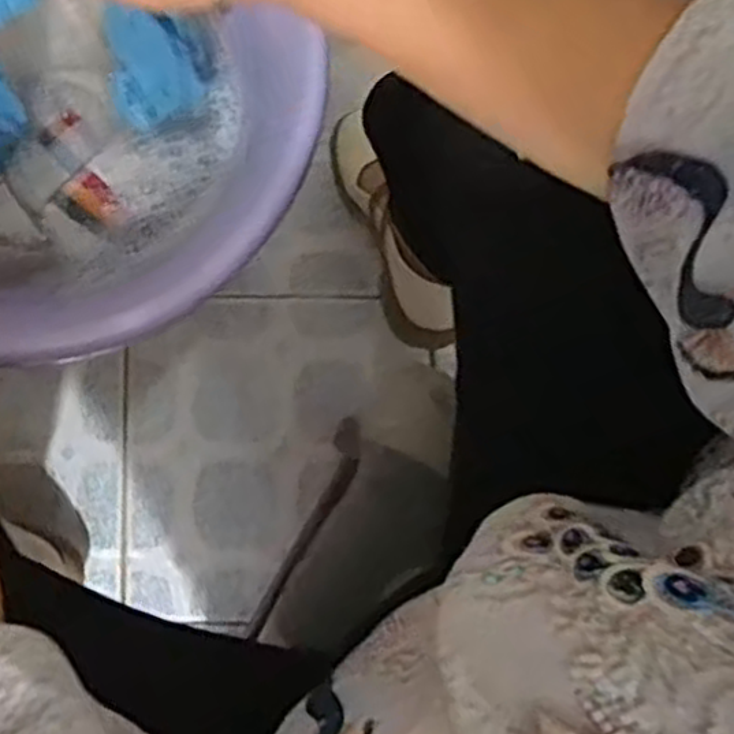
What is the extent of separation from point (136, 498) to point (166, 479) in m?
0.034

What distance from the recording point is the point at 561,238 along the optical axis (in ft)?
1.569

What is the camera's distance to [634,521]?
0.393 meters

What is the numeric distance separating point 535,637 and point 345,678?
9.5cm

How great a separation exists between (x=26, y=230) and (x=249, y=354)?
364 millimetres

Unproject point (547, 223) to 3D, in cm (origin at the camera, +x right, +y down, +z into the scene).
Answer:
(8.6, -7.6, 47.8)

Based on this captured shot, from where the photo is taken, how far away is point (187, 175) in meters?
0.582

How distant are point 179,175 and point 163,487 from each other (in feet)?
1.280

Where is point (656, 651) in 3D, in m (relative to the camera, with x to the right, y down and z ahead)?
(0.073, 0.072, 0.290)

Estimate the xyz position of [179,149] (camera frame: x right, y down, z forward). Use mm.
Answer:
(-127, -147, 583)

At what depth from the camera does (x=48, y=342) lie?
0.482 meters

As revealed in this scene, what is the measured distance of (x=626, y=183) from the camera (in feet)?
1.176

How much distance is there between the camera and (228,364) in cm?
89.5

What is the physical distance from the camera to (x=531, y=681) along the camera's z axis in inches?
12.35

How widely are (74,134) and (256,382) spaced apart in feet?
1.247

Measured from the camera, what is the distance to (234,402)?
898mm

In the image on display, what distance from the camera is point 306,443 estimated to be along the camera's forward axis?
0.912 meters
